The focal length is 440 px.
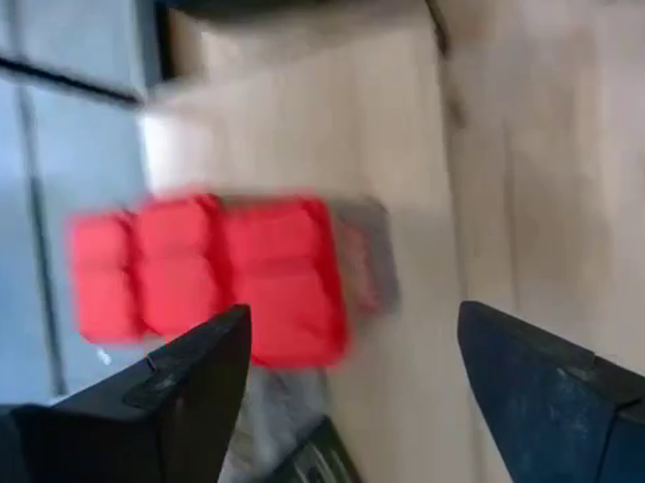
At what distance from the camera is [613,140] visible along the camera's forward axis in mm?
218

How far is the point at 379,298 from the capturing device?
9.26 inches

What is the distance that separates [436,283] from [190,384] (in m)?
0.175

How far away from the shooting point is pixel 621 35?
21.4 centimetres

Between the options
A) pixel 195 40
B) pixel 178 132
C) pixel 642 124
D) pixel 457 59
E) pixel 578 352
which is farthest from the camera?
pixel 195 40

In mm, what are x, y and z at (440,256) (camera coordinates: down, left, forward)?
(8, -59, 220)

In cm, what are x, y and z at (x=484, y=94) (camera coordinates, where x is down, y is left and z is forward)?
(-8.2, -9.0, 24.4)

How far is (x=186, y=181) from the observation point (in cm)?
28.9

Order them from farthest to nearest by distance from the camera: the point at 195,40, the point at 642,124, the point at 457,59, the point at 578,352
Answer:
the point at 195,40 > the point at 457,59 > the point at 642,124 > the point at 578,352

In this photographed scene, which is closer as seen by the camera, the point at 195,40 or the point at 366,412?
the point at 366,412

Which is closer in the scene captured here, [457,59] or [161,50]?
[457,59]

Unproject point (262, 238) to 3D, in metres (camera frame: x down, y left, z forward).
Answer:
(-0.001, 0.023, 0.169)

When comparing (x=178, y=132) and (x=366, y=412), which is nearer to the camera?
(x=366, y=412)

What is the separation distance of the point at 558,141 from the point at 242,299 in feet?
0.597

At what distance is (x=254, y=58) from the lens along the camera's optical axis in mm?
308

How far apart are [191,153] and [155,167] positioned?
0.114 ft

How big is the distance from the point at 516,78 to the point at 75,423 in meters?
0.257

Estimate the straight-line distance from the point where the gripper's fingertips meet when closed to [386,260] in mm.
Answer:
125

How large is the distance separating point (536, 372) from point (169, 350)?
65 mm

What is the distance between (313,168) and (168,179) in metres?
0.111

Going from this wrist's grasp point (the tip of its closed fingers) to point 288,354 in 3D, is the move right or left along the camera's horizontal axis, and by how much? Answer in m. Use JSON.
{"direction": "left", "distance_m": 0.023}

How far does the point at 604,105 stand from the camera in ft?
0.718

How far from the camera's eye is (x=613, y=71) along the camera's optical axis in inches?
8.51

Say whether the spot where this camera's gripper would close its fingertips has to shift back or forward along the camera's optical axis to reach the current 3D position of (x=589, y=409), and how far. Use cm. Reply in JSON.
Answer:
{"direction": "back", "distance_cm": 4.7}

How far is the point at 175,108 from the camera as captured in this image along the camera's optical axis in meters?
0.287

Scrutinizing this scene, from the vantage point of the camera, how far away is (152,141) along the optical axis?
29.9 cm

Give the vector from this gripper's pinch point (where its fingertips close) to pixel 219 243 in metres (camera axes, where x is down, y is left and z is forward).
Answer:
(-0.019, 0.052, 0.070)
